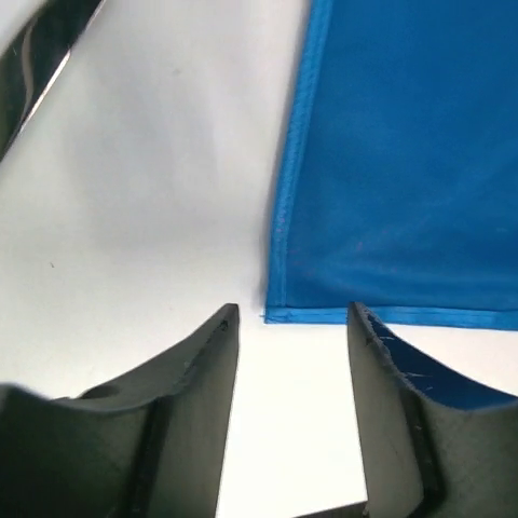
The approach depth from the fingertips to the shiny utensil located at (28, 67) is about 65 mm.
With the gripper as reference, the shiny utensil located at (28, 67) sits to the left.
